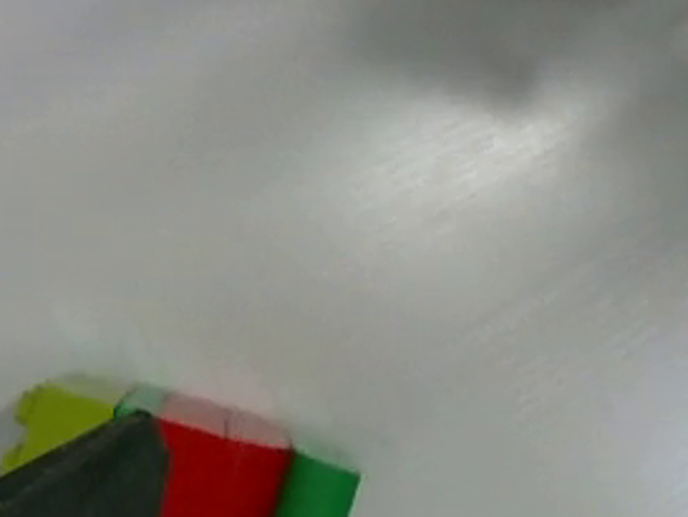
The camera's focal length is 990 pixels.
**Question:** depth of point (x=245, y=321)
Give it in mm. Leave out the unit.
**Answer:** 332

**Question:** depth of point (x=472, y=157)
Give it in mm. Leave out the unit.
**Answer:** 341

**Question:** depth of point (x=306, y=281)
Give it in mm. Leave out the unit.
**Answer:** 334

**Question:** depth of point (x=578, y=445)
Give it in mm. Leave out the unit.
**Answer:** 341

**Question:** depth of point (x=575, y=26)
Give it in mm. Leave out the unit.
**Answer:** 346

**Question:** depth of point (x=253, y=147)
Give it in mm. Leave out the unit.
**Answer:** 334

